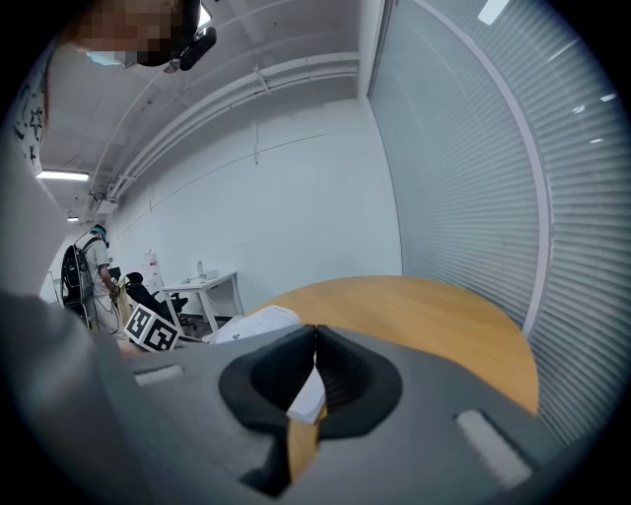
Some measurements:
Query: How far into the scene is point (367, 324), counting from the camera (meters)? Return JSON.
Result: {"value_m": 0.44}
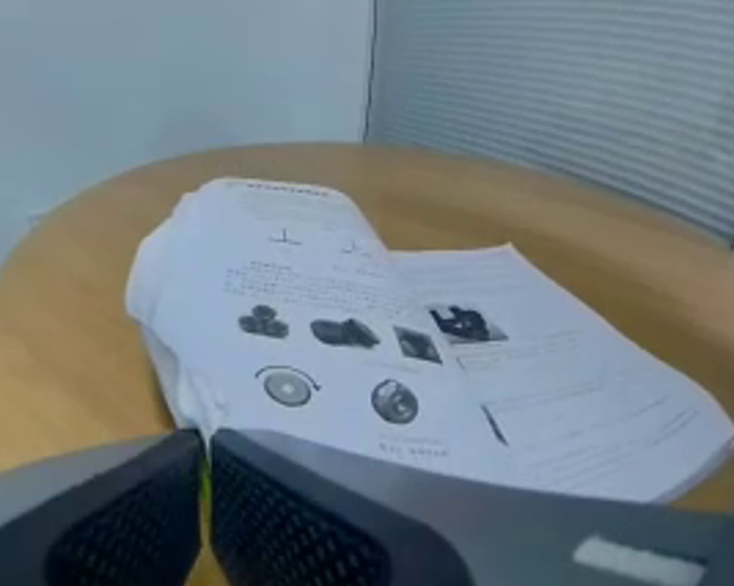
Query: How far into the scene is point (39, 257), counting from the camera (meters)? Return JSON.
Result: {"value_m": 0.29}
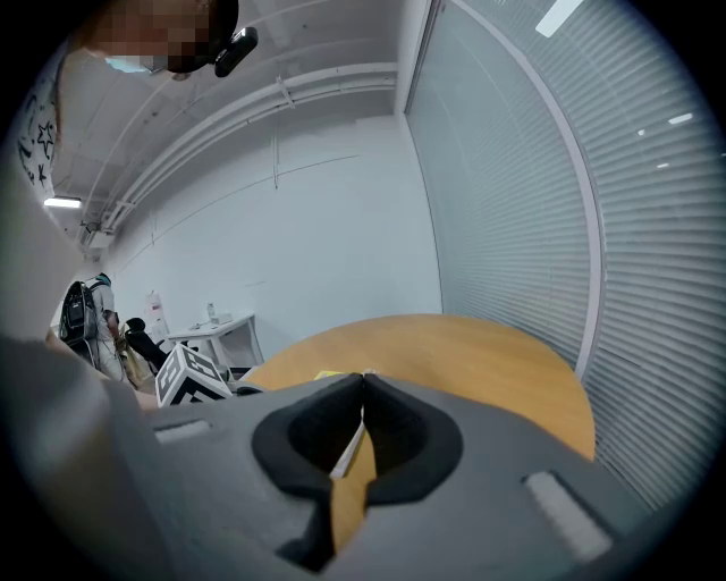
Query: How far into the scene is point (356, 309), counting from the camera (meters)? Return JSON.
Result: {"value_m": 1.71}
